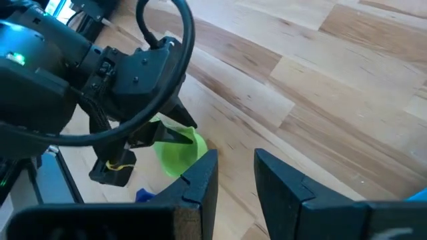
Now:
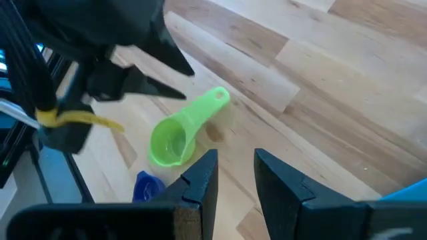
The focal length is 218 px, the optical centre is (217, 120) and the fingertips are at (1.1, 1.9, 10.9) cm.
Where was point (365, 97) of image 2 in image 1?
[358, 111]
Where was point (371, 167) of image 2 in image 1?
[369, 180]
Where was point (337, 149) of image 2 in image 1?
[334, 163]
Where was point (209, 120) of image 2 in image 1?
[208, 135]
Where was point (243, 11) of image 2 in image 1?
[238, 30]
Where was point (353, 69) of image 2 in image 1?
[346, 84]
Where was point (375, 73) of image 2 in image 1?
[366, 87]
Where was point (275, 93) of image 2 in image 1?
[271, 108]
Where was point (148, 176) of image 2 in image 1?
[147, 194]
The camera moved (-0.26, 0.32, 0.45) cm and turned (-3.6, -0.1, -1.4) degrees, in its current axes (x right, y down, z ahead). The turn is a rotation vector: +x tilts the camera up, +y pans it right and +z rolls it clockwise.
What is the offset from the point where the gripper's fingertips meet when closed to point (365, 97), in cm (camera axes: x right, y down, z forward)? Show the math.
Same point in image 1: (358, 111)
Lens distortion: small
With the camera's turn undone = (358, 111) rotated by (3.6, 0.1, 1.4) degrees = (359, 101)
Parallax in x = 359 - 365 = -6 px, too small to triangulate
Depth: about 21.7 cm
Right of the camera: about 14.9 cm
Down from the camera: about -2.3 cm
From the fingertips = (right, down, depth) - fingertips = (14.9, -2.3, 21.7) - (1.1, 1.9, 10.9) = (13.8, -4.2, 10.8) cm
Between the fingers? no
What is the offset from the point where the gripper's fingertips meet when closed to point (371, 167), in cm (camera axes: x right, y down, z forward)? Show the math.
Same point in image 1: (369, 180)
Lens distortion: small
With the camera's turn undone = (369, 180) rotated by (3.6, 0.1, 1.4) degrees = (366, 169)
Parallax in x = 366 - 371 = -5 px, too small to triangulate
Depth: about 20.4 cm
Right of the camera: about 14.6 cm
Down from the camera: about 4.4 cm
From the fingertips = (right, down, depth) - fingertips = (14.6, 4.4, 20.4) - (1.1, 1.9, 10.9) = (13.5, 2.5, 9.5) cm
Between the fingers? no
